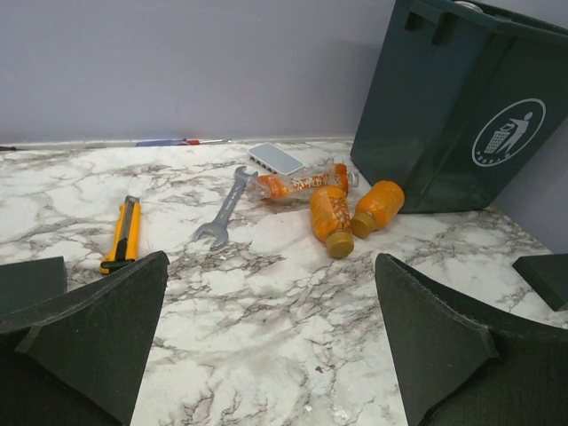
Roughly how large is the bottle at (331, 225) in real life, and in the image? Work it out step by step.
Physical size: about 11.9 cm
Edges: (325, 187), (336, 258)
Size in the image = sqrt((336 - 325)^2 + (258 - 187)^2) = 72 px
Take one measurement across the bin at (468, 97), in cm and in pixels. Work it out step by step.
Physical size: about 32.7 cm
Edges: (371, 86), (546, 138)
Size in the image = sqrt((546 - 371)^2 + (138 - 86)^2) = 183 px
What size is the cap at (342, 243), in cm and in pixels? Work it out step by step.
Physical size: about 3.9 cm
Edges: (326, 248), (352, 241)
Size in the image = sqrt((352 - 326)^2 + (248 - 241)^2) = 27 px
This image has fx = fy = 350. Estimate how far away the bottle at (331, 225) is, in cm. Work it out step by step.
Depth = focal length * physical size / size in the image = 350 * 11.9 / 72 = 57.8 cm
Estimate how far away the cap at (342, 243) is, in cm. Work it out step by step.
Depth = focal length * physical size / size in the image = 350 * 3.9 / 27 = 50.6 cm
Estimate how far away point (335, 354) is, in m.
0.415
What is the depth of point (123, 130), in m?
0.657
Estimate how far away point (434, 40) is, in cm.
51.6
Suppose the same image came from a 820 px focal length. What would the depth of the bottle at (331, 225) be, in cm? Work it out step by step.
Depth = focal length * physical size / size in the image = 820 * 11.9 / 72 = 135.5 cm
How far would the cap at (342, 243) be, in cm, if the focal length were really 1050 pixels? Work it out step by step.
Depth = focal length * physical size / size in the image = 1050 * 3.9 / 27 = 151.7 cm
